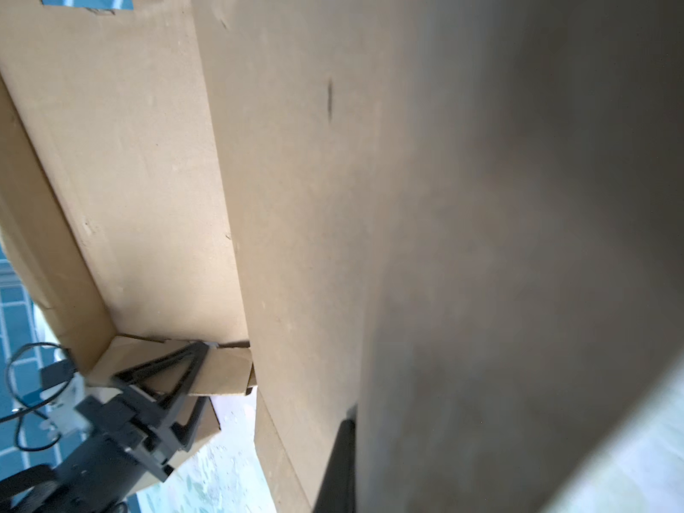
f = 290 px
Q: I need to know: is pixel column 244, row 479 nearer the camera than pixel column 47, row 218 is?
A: no
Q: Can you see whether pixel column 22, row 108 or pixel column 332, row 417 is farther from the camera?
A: pixel column 22, row 108
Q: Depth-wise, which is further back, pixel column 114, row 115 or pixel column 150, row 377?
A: pixel column 150, row 377
